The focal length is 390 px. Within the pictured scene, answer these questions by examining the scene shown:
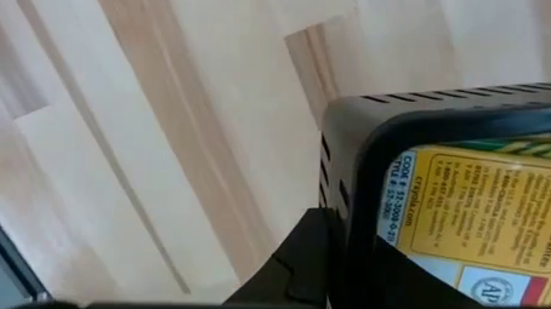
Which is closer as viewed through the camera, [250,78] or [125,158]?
[250,78]

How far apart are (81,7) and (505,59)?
239 mm

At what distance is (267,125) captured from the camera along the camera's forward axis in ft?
0.787

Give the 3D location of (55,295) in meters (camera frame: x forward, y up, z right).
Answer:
(0.299, -0.106, -0.165)

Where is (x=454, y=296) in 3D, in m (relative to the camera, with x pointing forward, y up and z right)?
(0.060, -0.022, 0.028)

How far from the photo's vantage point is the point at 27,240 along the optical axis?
283 millimetres

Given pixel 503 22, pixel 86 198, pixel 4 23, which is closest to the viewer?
pixel 503 22

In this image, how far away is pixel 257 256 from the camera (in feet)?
0.898

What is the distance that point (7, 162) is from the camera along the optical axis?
0.262 metres

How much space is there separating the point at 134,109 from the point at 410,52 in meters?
0.166

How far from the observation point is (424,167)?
11.0 centimetres

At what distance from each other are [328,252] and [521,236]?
0.244ft

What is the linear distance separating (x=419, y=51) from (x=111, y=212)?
0.221 metres

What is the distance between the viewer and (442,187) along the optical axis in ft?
0.369

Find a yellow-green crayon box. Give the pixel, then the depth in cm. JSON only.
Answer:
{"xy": [530, 228], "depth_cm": 11.6}

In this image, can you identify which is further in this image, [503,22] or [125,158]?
[125,158]

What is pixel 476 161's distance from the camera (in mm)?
110

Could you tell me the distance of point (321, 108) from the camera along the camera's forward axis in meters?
0.234
